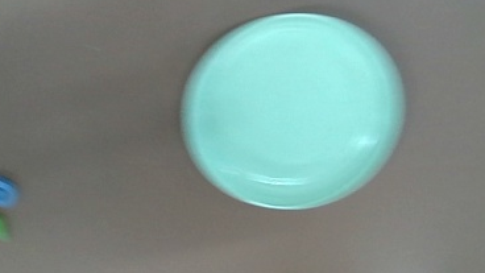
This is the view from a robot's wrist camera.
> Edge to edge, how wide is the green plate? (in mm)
211
